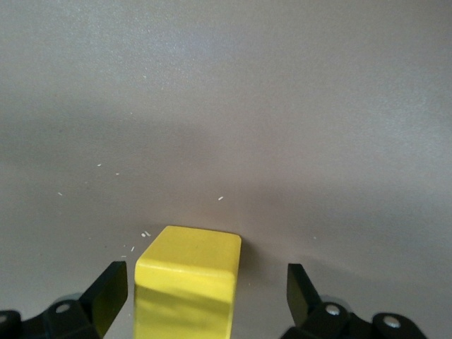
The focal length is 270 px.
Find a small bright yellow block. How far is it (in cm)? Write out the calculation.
Position in the image: (186, 273)
Edges: (135, 282), (236, 283)
Span in pixels = √((236 - 135)² + (283 - 282)²) = 101 px
True span ≈ 4.8 cm
Distance from the camera = focal length × true span / span in pixels = 270 × 4.8 / 101 = 12.8 cm
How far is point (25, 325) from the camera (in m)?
0.10
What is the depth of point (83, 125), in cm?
16.7
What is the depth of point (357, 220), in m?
0.16
